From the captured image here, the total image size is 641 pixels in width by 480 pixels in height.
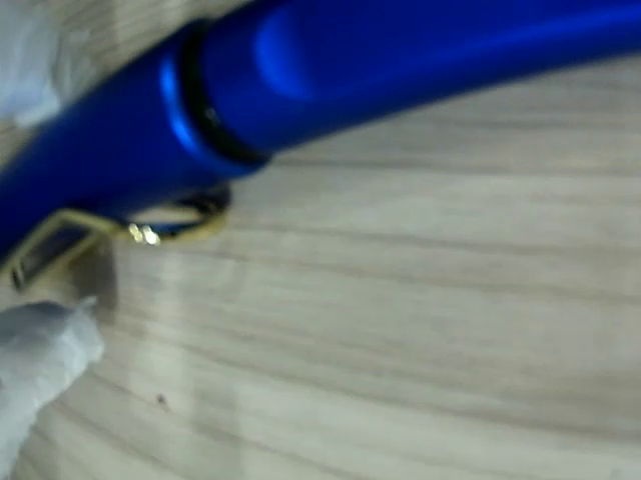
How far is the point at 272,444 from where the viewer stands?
5.4cm

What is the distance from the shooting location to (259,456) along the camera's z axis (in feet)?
0.181

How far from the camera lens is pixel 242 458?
0.057m

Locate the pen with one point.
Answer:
(351, 70)
